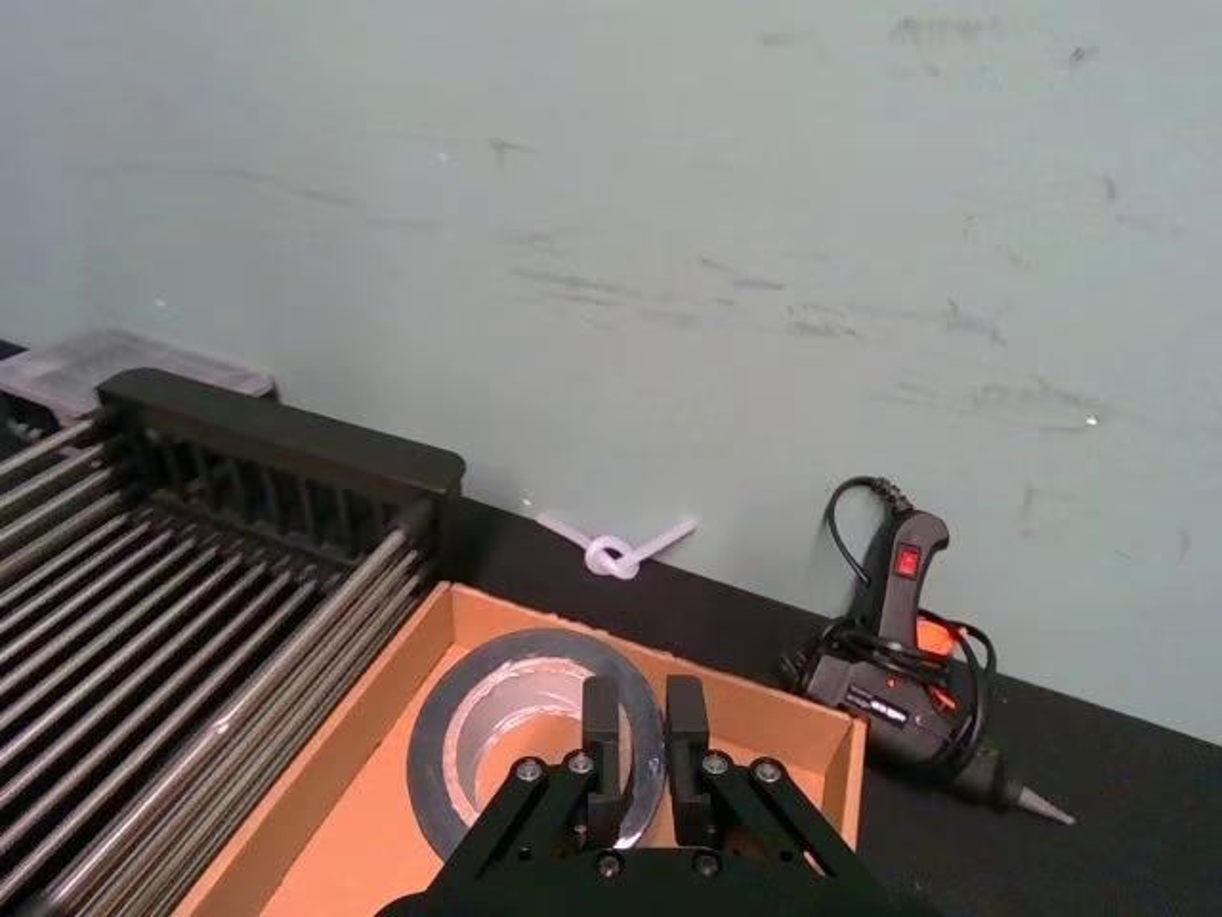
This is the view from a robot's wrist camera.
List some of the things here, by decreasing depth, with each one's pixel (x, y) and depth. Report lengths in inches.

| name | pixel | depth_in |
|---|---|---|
| clear plastic container | [63, 377] | 18.9 |
| metal roller conveyor | [193, 577] | 15.7 |
| orange cardboard box | [337, 833] | 11.7 |

